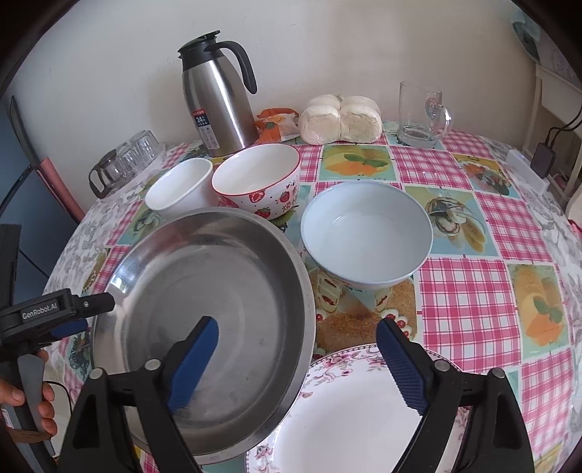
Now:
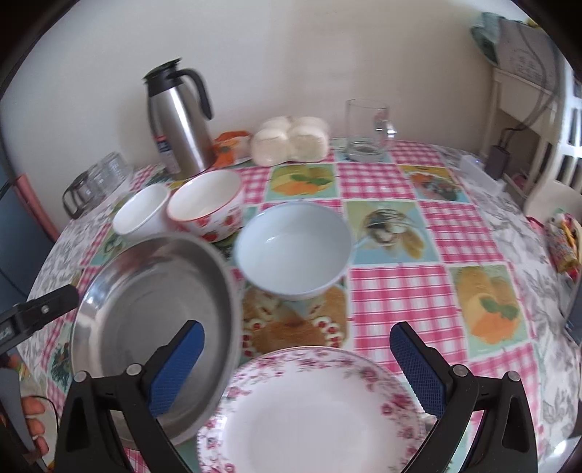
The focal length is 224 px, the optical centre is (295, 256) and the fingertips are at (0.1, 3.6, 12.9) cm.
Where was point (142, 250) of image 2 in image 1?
[182, 226]
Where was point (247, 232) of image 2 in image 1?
[311, 210]
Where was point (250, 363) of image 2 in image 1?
[318, 362]
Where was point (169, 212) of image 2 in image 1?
[213, 186]
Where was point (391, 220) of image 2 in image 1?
[451, 209]
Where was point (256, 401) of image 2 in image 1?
[316, 404]
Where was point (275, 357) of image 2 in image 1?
[346, 355]
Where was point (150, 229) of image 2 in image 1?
[190, 204]
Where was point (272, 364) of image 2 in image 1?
[342, 362]
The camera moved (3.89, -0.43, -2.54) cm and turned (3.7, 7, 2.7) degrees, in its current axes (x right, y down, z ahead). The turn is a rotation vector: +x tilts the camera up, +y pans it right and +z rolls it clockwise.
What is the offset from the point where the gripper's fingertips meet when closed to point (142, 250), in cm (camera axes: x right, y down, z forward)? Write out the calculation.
Match in image 1: (182, 226)
Lens distortion: too large to triangulate
Depth ≈ 22.5 cm
Right of the camera ≈ -18.5 cm
Down from the camera ≈ -0.8 cm
From the fingertips = (right, down, depth) − fingertips = (-18.5, -0.8, 22.5) − (0.1, 3.6, 12.9) = (-18.6, -4.4, 9.6) cm
Between the fingers? no
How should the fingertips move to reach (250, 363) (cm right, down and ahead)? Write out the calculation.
Match in image 1: (318, 362)
Lens distortion: too large to triangulate
Depth ≈ 16.7 cm
Right of the camera ≈ -3.7 cm
Down from the camera ≈ 8.8 cm
From the fingertips = (right, down, depth) − fingertips = (-3.7, 8.8, 16.7) − (0.1, 3.6, 12.9) = (-3.8, 5.2, 3.8) cm
Between the fingers? no
